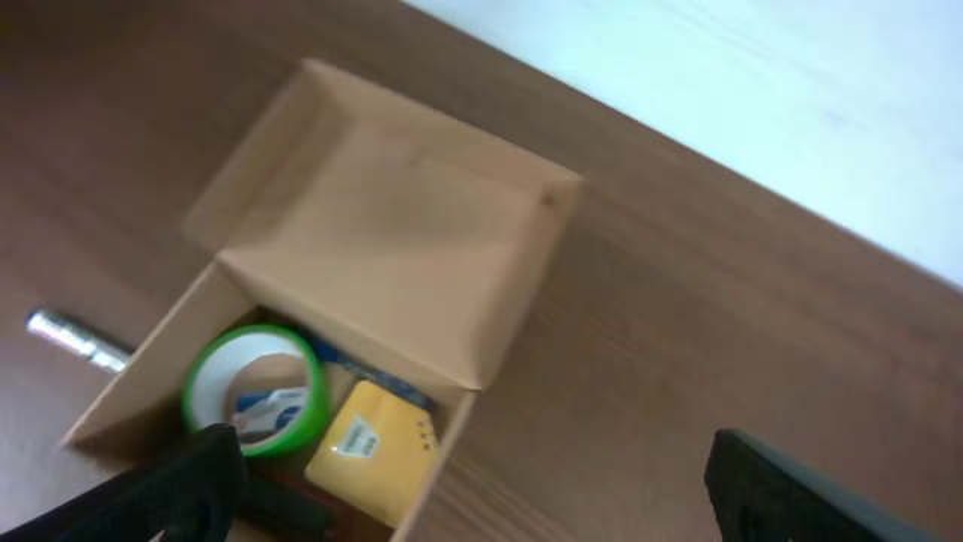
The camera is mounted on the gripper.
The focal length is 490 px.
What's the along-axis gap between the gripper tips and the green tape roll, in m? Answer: Around 0.228 metres to go.
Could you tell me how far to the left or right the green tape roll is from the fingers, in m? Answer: 0.162 metres to the left.
